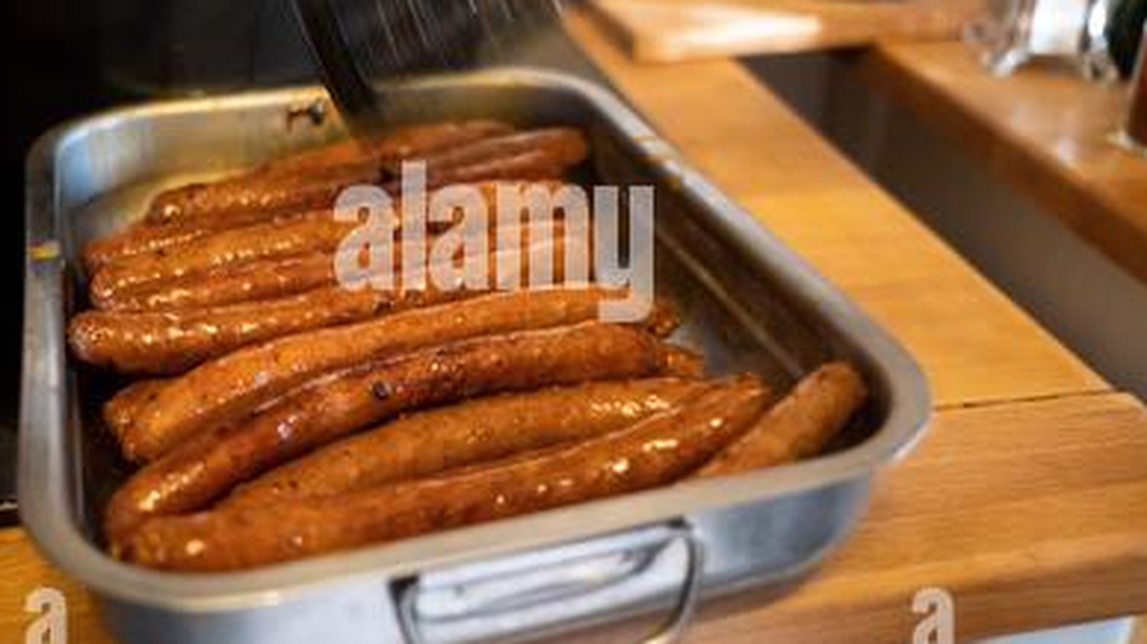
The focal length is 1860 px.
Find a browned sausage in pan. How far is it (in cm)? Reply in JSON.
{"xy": [447, 491], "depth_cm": 60.0}
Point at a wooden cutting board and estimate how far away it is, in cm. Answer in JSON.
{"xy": [767, 10], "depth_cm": 107.0}
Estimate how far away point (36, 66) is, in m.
0.76
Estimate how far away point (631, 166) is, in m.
0.80
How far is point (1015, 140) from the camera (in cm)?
92.0
